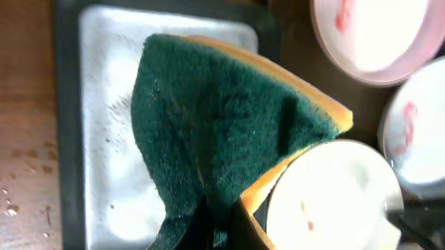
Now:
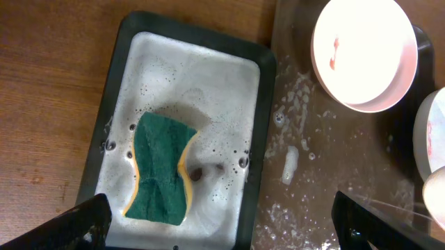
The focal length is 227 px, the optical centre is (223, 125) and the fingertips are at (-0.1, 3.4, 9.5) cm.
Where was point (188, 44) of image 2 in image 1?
[159, 14]
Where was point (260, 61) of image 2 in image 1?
[256, 25]
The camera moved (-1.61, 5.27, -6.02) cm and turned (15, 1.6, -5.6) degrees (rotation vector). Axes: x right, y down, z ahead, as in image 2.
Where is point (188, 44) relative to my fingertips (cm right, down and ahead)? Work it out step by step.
In image 1: (159, 14)
Lens distortion: small
Corrected for the turn = (159, 14) rotated by (-15, -1.6, 5.6) degrees = (166, 75)
Parallax in y = 75 - 44 = 31 px
Pixels from centre = 75 - 125 = -50 px
Depth = (focal length * move down - pixels from centre * move ahead) / parallax = (227 * 5.27 - (-50) * (-6.02)) / 31 = (1196.29 - 301) / 31 = 895.29 / 31 = 28.9 cm
Right of the camera = (x - centre x) * depth / focal length = (188 - 223) * 28.9 / 227 = -4.5 cm
Down from the camera = (y - centre y) * depth / focal length = (44 - 125) * 28.9 / 227 = -10.3 cm
From the fingertips = (right, down, depth) - fingertips = (-4.5, -10.3, 28.9) - (-0.1, 3.4, 9.5) = (-4.4, -13.7, 19.4) cm
Between the fingers? no
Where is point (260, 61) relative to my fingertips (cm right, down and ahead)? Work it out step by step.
In image 1: (256, 25)
Lens distortion: small
Corrected for the turn = (256, 25) rotated by (-15, -1.6, 5.6) degrees = (253, 93)
Parallax in y = 93 - 61 = 32 px
Pixels from centre = 93 - 125 = -32 px
Depth = (focal length * move down - pixels from centre * move ahead) / parallax = (227 * 5.27 - (-32) * (-6.02)) / 32 = (1196.29 - 192.64) / 32 = 1003.65 / 32 = 31.4 cm
Right of the camera = (x - centre x) * depth / focal length = (260 - 223) * 31.4 / 227 = 5.1 cm
Down from the camera = (y - centre y) * depth / focal length = (61 - 125) * 31.4 / 227 = -8.9 cm
From the fingertips = (right, down, depth) - fingertips = (5.1, -8.9, 31.4) - (-0.1, 3.4, 9.5) = (5.2, -12.3, 21.9) cm
Between the fingers? no
